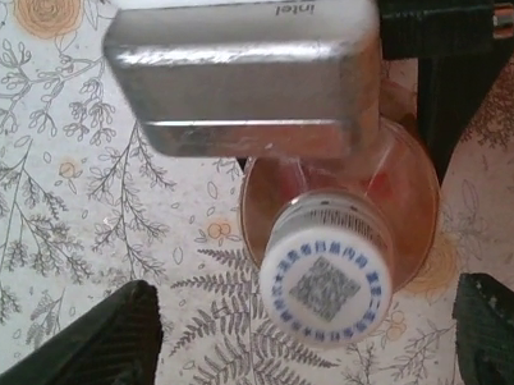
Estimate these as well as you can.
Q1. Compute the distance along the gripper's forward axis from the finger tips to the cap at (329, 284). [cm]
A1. 0.7 centimeters

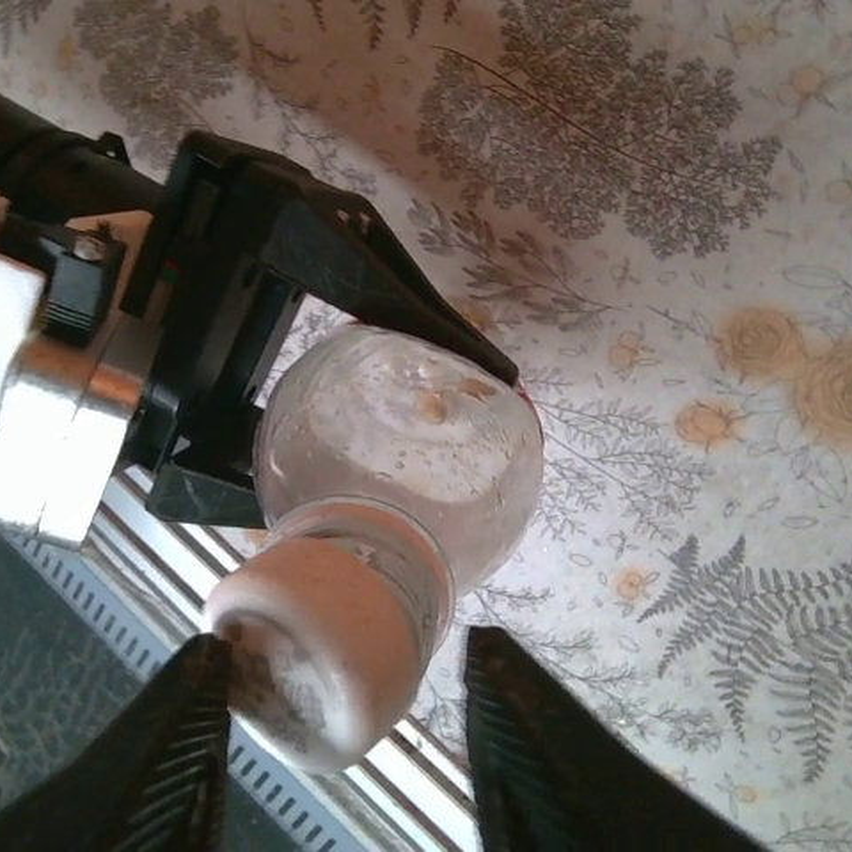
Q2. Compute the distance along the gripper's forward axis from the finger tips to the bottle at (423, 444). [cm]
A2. 5.8 centimeters

